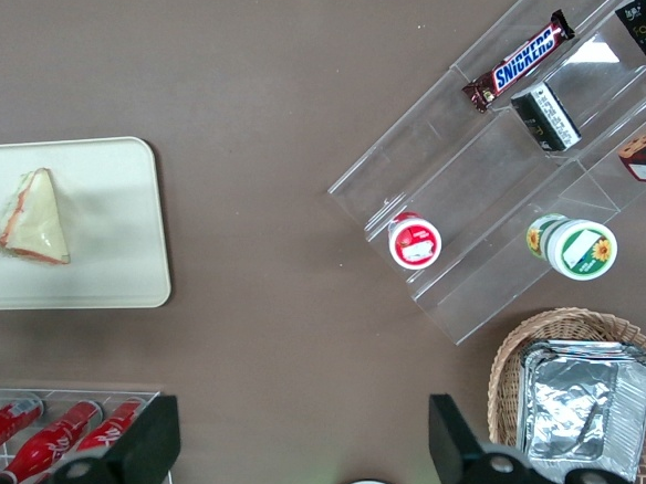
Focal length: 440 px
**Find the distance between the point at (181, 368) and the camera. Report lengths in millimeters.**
677 mm.

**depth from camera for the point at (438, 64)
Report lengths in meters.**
0.549 m.

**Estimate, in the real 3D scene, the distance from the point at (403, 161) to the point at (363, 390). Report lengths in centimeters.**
34.0 cm.

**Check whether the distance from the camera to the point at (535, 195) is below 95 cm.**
Yes.

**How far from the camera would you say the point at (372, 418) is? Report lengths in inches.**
26.0 in.

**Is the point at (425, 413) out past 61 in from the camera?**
No.

